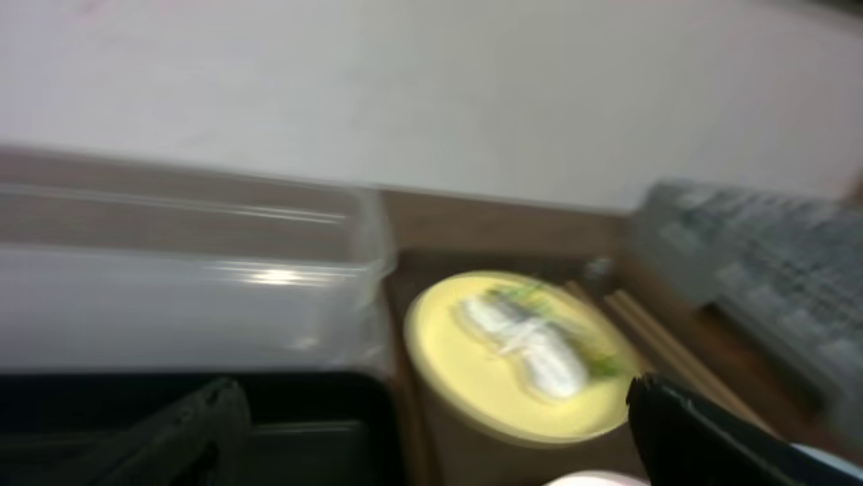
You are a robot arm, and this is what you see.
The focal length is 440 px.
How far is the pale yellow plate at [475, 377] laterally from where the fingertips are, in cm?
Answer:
Roughly 3.2 cm to the right.
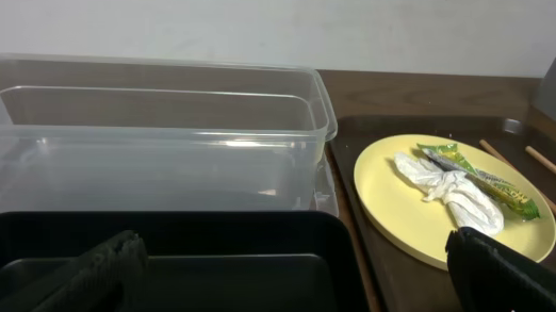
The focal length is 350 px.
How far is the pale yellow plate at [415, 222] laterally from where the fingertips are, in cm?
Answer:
Roughly 11.4 cm to the right.
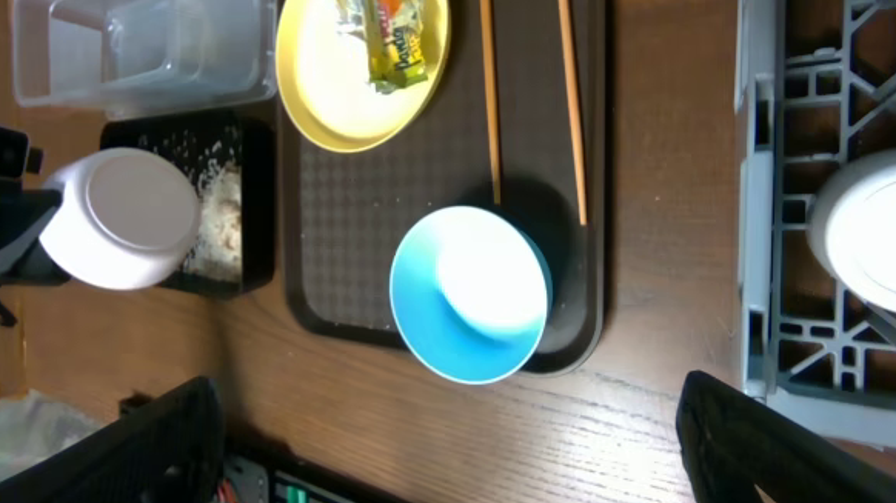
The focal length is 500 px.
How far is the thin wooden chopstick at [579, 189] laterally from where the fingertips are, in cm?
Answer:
Roughly 9.1 cm to the right.
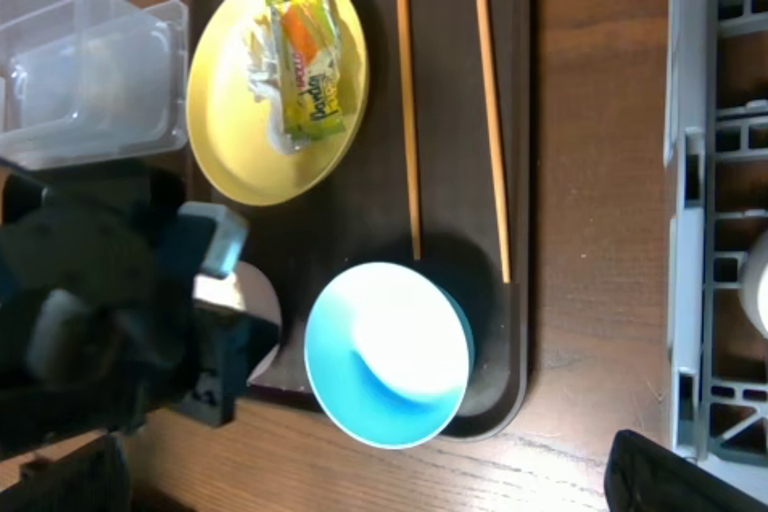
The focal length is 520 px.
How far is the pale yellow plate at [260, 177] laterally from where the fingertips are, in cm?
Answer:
Roughly 8.5 cm to the left.
